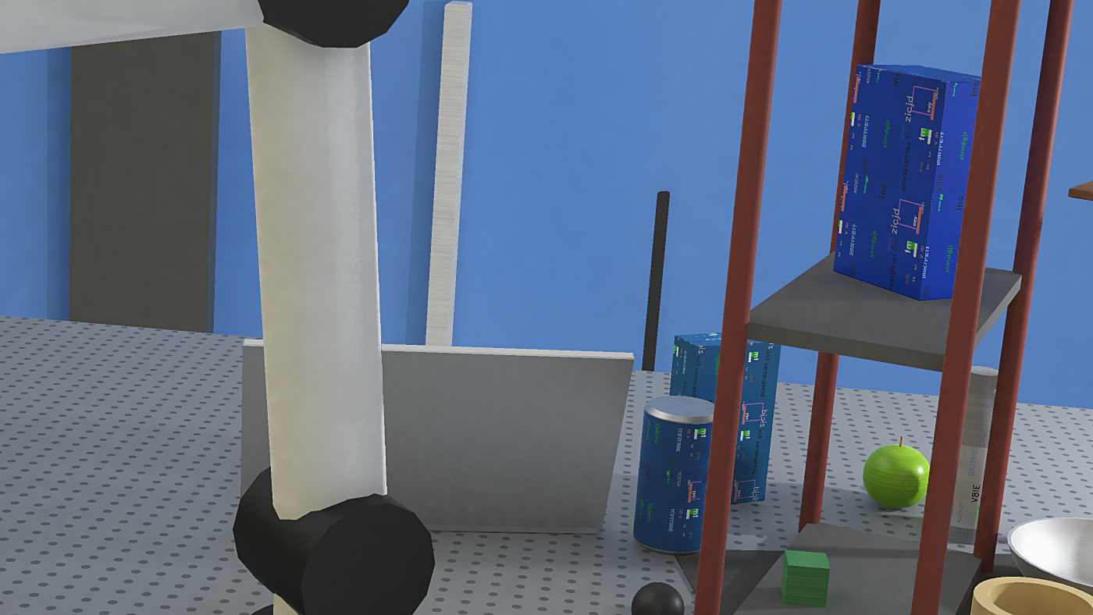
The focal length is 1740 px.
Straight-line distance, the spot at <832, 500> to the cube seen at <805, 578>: 29 centimeters.
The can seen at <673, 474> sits 143 centimeters from the camera.
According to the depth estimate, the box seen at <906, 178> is 129 centimeters from the camera.
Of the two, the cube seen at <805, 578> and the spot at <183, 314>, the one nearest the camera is the cube seen at <805, 578>.
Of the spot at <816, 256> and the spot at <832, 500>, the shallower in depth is the spot at <832, 500>.
